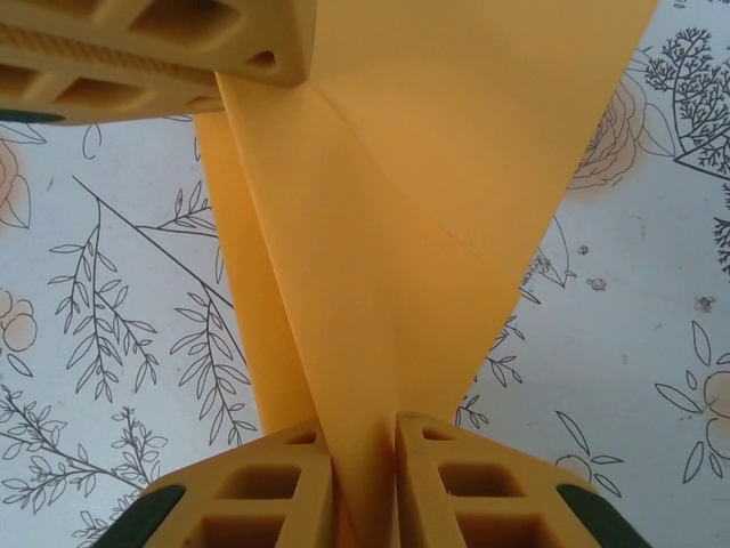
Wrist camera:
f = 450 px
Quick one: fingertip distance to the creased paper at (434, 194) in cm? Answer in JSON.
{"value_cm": 5.6}

